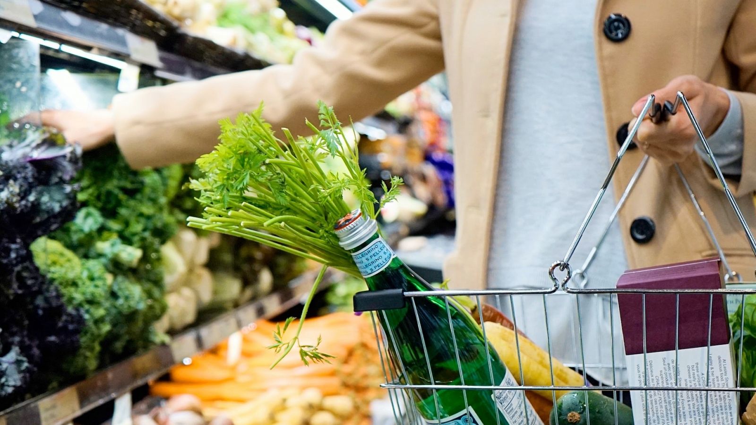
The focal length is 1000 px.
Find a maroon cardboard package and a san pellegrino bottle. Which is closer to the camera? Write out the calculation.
Maroon cardboard package: pixel (669, 307), depth ≈ 77.6 cm
San pellegrino bottle: pixel (434, 341), depth ≈ 85.8 cm
Comparison: 77.6 < 85.8
Closer to the camera: maroon cardboard package
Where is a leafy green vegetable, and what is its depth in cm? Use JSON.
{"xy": [285, 195], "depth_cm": 76.1}
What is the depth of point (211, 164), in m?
0.76
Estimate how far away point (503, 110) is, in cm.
123.1
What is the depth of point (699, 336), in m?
0.77
